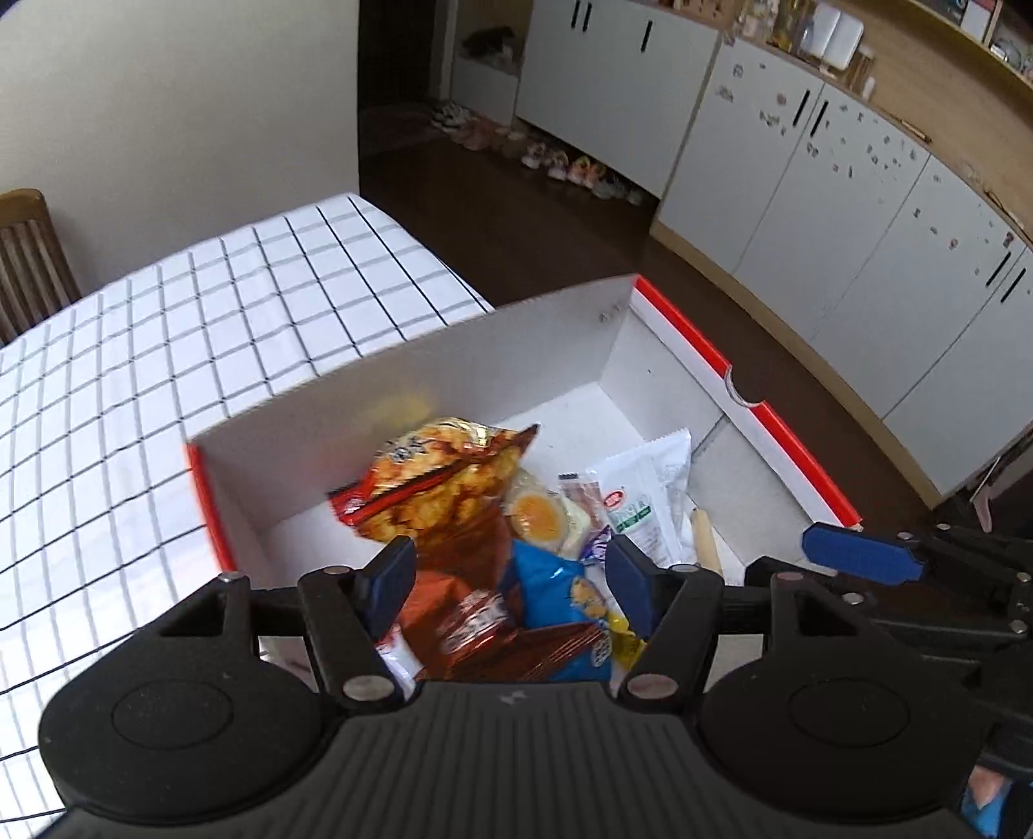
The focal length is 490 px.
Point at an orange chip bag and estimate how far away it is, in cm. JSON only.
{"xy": [443, 473], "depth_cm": 22.2}
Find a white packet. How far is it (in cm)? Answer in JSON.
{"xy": [644, 485], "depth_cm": 28.5}
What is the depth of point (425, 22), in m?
1.96
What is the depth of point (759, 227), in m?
1.42
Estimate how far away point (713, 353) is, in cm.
25.4
